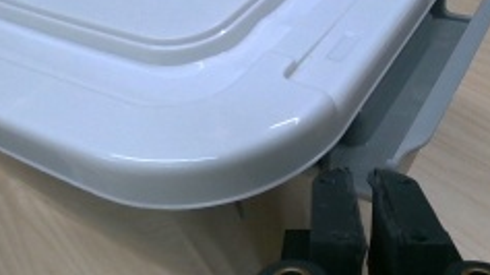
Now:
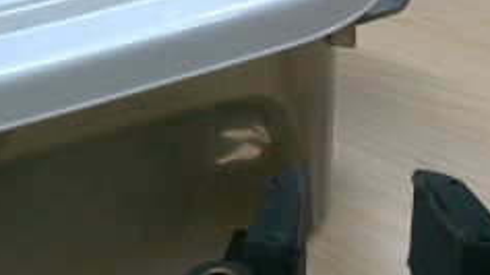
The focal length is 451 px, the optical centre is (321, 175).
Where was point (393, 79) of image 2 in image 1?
out of view
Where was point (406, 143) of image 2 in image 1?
out of view
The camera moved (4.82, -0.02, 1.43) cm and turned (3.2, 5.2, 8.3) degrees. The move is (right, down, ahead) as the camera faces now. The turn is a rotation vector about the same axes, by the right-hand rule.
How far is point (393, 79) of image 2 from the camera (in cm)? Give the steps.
Same point in image 1: out of view, so can't triangulate
Depth by eye ≈ 29.4 cm
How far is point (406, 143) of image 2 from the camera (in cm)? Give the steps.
Same point in image 1: out of view, so can't triangulate
Depth by eye ≈ 25.5 cm
